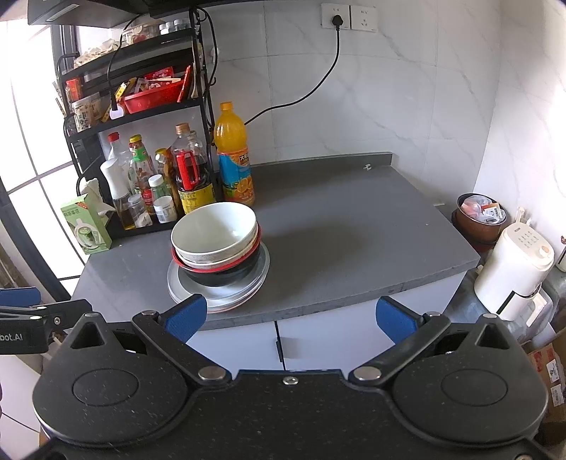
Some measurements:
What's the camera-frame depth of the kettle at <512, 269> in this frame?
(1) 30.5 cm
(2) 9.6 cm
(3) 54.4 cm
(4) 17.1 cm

(3)

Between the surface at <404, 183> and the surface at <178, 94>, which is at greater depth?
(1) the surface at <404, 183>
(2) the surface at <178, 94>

(1)

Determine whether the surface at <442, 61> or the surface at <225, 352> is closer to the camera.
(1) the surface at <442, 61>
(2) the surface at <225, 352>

(2)

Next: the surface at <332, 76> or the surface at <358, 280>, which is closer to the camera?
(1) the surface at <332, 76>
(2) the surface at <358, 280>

(2)

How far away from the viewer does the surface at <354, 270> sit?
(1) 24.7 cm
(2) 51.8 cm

(2)

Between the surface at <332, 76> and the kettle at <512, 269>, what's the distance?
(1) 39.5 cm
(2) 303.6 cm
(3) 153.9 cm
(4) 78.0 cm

(4)

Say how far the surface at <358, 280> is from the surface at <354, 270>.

2.7 cm

